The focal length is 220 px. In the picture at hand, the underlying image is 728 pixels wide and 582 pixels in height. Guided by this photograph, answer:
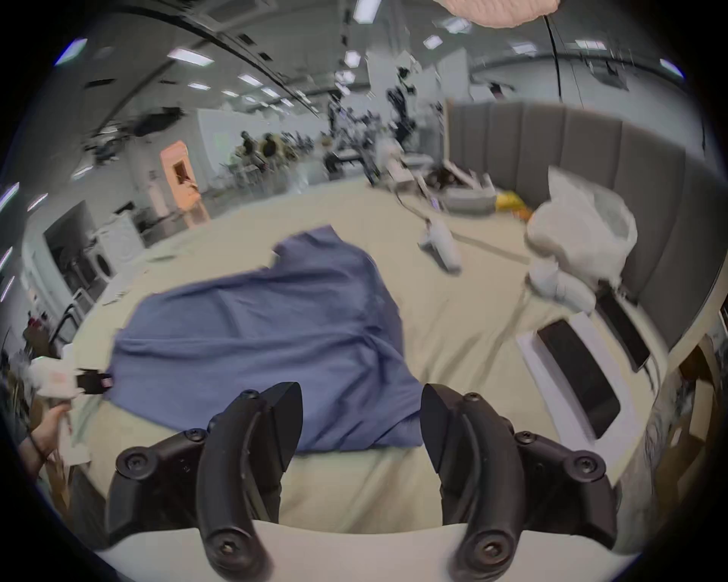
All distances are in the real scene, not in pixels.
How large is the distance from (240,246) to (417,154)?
248.8 centimetres

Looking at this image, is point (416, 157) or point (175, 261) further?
point (416, 157)

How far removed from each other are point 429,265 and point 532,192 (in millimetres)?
409

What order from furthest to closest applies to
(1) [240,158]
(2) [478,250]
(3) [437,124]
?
(1) [240,158] > (3) [437,124] > (2) [478,250]

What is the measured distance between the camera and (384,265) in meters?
0.349

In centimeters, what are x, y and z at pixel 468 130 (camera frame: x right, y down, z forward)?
(38.3, -59.1, 58.1)

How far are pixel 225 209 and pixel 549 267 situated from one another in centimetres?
412.5

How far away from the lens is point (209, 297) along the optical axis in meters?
0.332

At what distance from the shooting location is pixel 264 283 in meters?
0.328

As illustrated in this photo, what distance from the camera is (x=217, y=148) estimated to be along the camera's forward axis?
4.587 m

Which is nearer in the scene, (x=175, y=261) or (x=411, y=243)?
(x=411, y=243)

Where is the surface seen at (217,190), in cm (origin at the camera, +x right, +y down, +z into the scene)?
(-445.7, -308.5, 508.1)

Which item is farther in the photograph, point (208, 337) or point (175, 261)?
point (175, 261)

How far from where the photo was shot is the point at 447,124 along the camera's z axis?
0.697 metres

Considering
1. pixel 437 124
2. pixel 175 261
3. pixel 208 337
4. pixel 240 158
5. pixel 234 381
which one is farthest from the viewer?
pixel 240 158

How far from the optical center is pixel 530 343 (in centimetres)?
19.9

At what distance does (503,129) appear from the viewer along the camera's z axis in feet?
1.385

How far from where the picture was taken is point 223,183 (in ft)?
16.494

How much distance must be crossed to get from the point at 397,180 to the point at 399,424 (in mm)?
657

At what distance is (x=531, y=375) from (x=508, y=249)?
260 mm

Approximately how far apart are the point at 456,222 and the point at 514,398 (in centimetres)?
38.7

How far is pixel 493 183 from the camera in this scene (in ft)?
1.857

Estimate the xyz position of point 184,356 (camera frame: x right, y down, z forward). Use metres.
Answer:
(-0.263, 0.096, 0.234)
